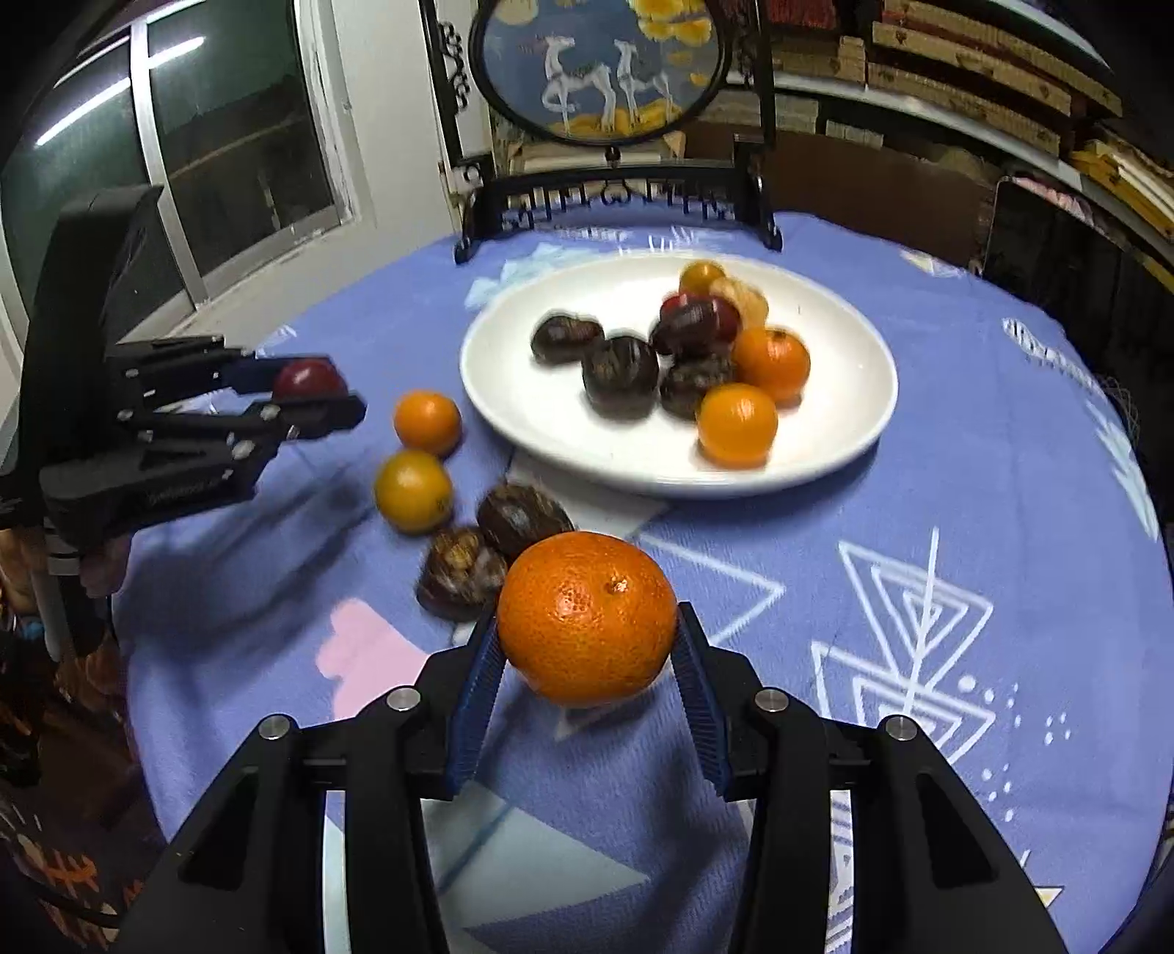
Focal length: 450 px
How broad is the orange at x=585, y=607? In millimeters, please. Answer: 43 mm.
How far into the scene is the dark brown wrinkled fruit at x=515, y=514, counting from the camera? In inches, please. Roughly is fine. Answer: 7 in.
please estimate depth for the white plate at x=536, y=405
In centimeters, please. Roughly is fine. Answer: 24 cm.
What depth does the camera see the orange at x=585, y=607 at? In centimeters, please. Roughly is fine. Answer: 10 cm.
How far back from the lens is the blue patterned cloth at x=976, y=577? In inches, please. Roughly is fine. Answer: 6 in.
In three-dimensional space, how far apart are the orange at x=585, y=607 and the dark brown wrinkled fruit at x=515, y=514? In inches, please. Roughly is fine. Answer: 3 in.
